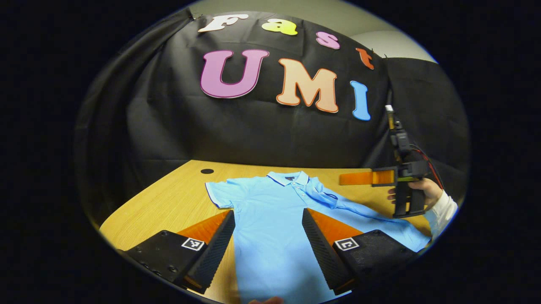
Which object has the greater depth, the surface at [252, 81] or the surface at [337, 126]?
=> surface at [337, 126]
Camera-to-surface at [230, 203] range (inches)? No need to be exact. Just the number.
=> 12
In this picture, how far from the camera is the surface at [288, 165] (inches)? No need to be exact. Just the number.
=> 26
